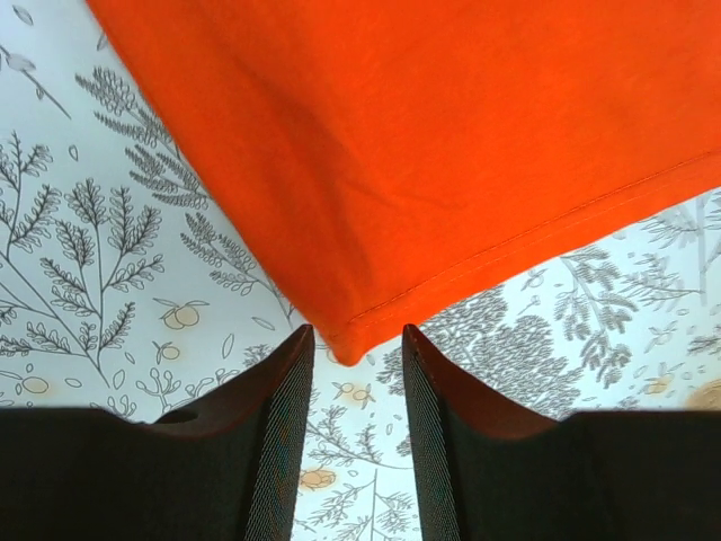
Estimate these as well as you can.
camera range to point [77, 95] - 0.125 m
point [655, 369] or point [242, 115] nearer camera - point [242, 115]
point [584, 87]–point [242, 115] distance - 0.115 m
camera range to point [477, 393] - 0.087 m
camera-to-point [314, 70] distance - 0.133 m
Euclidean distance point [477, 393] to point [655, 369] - 0.217 m
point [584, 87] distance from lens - 0.151 m
